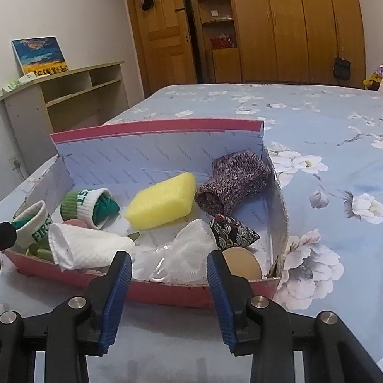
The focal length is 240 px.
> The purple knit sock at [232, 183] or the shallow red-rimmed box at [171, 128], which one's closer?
The purple knit sock
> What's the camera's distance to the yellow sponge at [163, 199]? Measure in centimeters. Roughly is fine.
23 cm
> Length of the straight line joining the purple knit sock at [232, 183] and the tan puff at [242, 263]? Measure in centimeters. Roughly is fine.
8 cm
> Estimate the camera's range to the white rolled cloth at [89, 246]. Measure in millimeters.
179 mm
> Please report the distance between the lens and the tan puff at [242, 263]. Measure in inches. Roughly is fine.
6 in
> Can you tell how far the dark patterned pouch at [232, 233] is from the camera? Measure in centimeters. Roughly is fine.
19 cm
